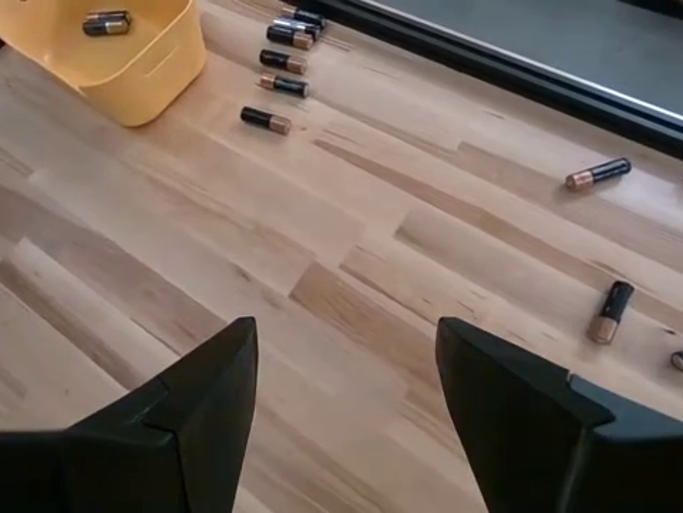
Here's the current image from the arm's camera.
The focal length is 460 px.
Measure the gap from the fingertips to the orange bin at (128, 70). 376 mm
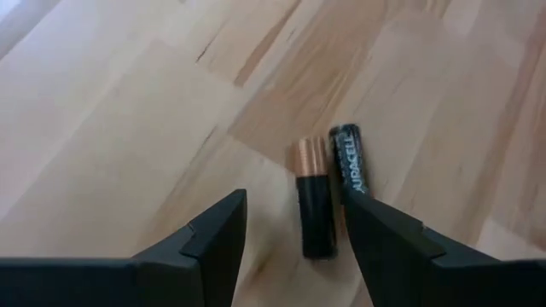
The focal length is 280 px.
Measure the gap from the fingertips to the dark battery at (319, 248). 19 mm
